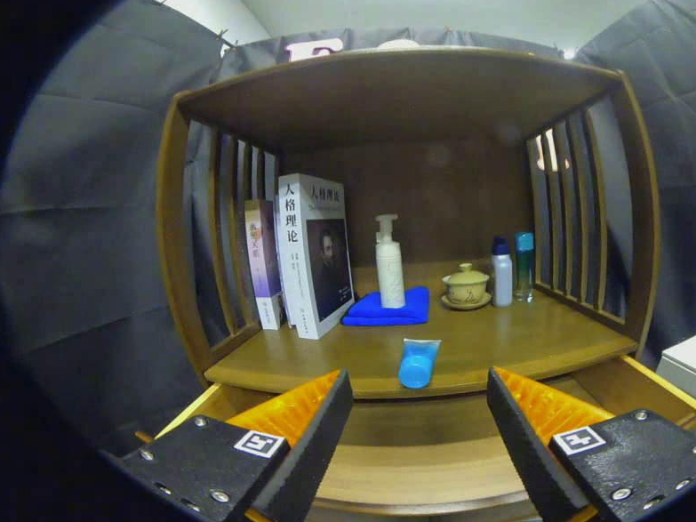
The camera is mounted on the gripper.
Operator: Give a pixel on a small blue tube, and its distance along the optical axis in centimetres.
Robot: column 418, row 363, 25.3 cm
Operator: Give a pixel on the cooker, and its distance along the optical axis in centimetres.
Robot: I don't see any cooker in this image.
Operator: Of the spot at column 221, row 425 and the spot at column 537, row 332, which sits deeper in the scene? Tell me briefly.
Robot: The more distant is the spot at column 537, row 332.
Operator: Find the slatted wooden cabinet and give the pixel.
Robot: column 408, row 97
